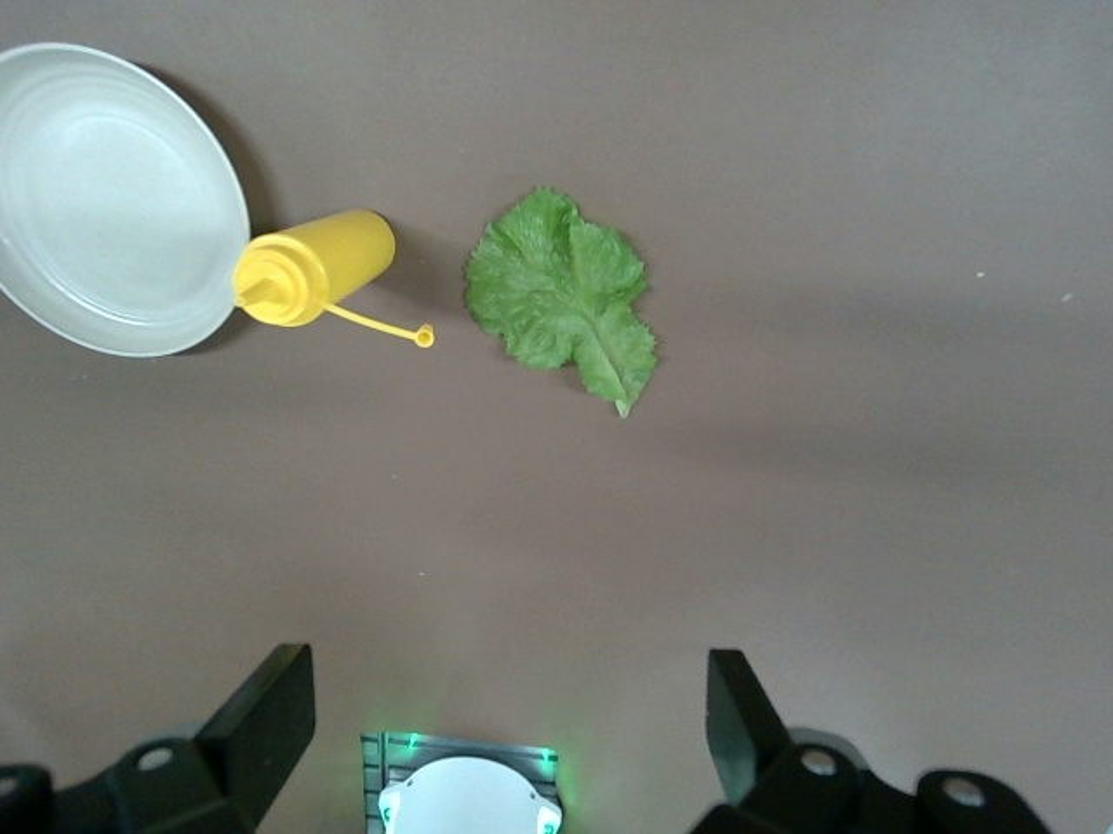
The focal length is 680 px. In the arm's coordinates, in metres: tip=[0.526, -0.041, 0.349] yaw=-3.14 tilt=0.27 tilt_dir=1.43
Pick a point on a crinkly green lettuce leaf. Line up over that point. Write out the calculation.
Crinkly green lettuce leaf: at (560, 296)
Where the gripper would land: (558, 327)
Gap right in the picture ≈ 0.002 m
Gap up in the picture ≈ 0.021 m
Picture right, in the arm's axes = (cos(yaw), sin(yaw)) = (cos(-3.14), sin(-3.14)) = (-1.000, -0.002)
Picture up, in the arm's axes = (-sin(yaw), cos(yaw)) = (0.002, -1.000)
Move = gap right × picture right + gap up × picture up = 0.002 × (-1.000, -0.002) + 0.021 × (0.002, -1.000) = (-0.002, -0.021) m
New position = tip + move = (0.526, -0.041) + (-0.002, -0.021) = (0.524, -0.062) m
Distance to move = √((-0.002)² + (-0.021)²) = 0.021 m
Already lined up (within 0.02 m)? 0.021 ≥ 0.02, so no
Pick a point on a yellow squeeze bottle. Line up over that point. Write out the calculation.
Yellow squeeze bottle: at (313, 266)
Where the gripper would land: (558, 327)
Gap right in the picture ≈ -0.119 m
Gap up in the picture ≈ 0.062 m
Picture right, in the arm's axes = (cos(yaw), sin(yaw)) = (cos(-3.14), sin(-3.14)) = (-1.000, -0.002)
Picture up, in the arm's axes = (-sin(yaw), cos(yaw)) = (0.002, -1.000)
Move = gap right × picture right + gap up × picture up = -0.119 × (-1.000, -0.002) + 0.062 × (0.002, -1.000) = (0.119, -0.062) m
New position = tip + move = (0.526, -0.041) + (0.119, -0.062) = (0.645, -0.103) m
Distance to move = √(0.119² + (-0.062)²) = 0.134 m
Already lined up (within 0.02 m)? 0.134 ≥ 0.02, so no
